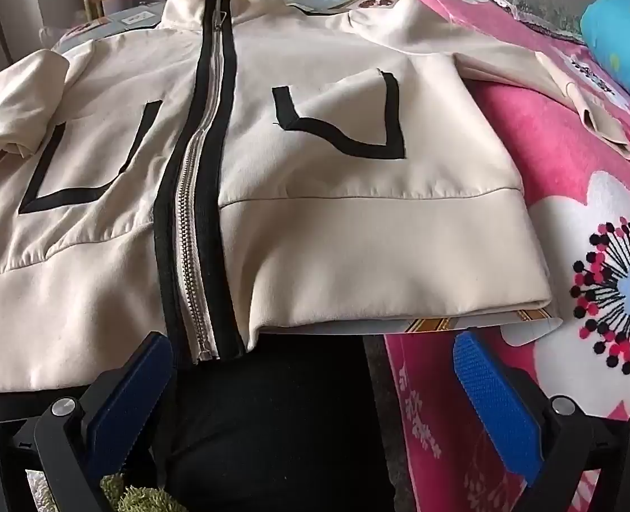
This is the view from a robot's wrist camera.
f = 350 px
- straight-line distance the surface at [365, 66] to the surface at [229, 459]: 38.0cm
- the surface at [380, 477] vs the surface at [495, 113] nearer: the surface at [380, 477]
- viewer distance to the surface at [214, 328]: 18.4cm
